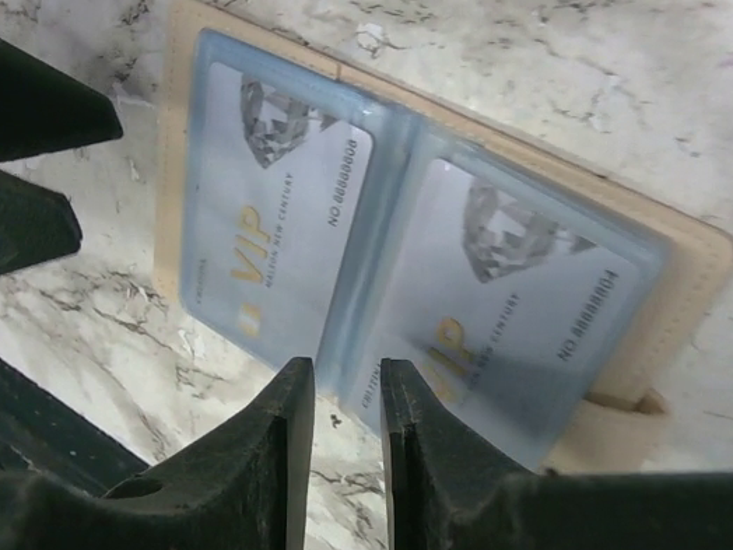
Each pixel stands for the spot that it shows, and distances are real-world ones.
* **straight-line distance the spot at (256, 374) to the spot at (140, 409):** 8.7 centimetres
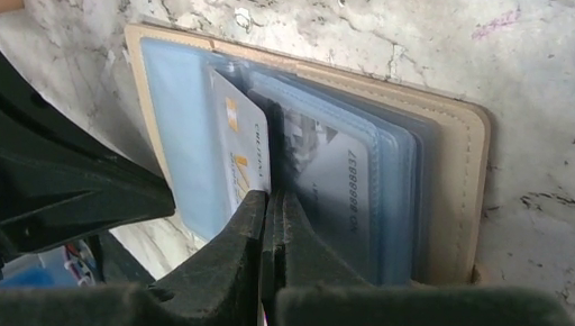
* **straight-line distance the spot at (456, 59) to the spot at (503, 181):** 2.9 centimetres
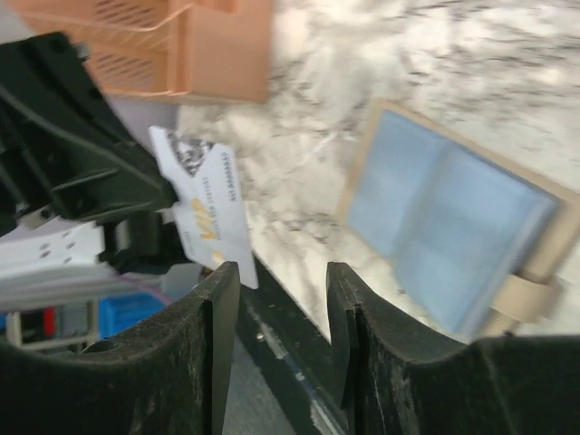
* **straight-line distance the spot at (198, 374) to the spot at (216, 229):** 11.9 centimetres
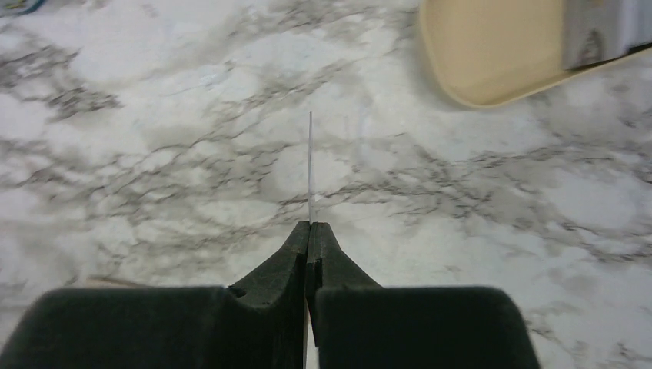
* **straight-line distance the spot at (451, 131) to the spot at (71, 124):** 33.3 centimetres
